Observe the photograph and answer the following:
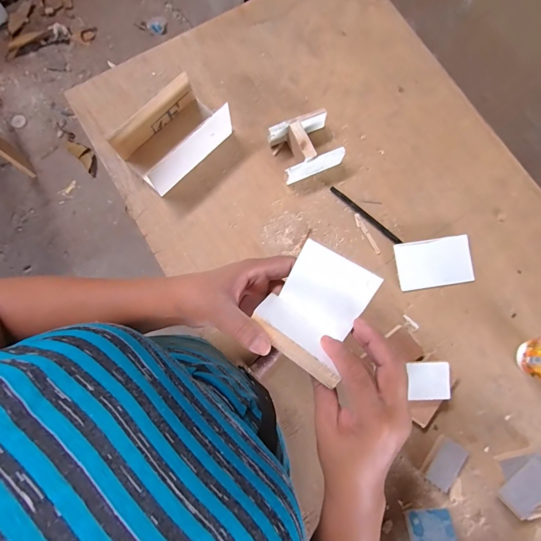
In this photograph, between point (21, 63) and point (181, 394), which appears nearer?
point (181, 394)

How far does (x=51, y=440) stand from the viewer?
0.18 metres

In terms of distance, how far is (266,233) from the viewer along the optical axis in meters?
0.48

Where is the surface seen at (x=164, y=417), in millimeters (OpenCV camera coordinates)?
(-72, 100, 234)

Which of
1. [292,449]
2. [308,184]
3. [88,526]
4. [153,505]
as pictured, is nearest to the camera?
[88,526]

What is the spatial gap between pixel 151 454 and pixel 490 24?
0.81 meters

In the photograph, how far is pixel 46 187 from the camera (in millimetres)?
1320

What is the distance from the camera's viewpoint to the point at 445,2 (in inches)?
25.51

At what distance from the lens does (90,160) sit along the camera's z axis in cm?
131.6

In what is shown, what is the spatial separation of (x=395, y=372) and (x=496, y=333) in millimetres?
281

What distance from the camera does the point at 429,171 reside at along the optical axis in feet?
1.65

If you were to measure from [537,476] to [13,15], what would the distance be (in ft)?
7.01

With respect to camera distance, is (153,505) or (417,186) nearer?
(153,505)

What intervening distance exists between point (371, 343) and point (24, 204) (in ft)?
4.80

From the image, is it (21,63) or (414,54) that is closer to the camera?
(414,54)

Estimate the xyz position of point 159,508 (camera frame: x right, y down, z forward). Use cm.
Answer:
(-6.2, 13.2, 19.1)

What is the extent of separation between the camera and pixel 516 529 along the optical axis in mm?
414

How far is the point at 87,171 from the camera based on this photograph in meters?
1.32

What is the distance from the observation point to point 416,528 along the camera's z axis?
0.39m

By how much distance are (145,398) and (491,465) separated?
438mm

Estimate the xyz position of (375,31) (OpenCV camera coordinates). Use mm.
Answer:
(167, -379, 546)

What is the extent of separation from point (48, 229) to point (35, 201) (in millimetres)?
118

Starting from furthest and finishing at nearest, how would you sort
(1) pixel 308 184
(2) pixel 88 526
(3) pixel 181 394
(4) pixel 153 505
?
(1) pixel 308 184, (3) pixel 181 394, (4) pixel 153 505, (2) pixel 88 526
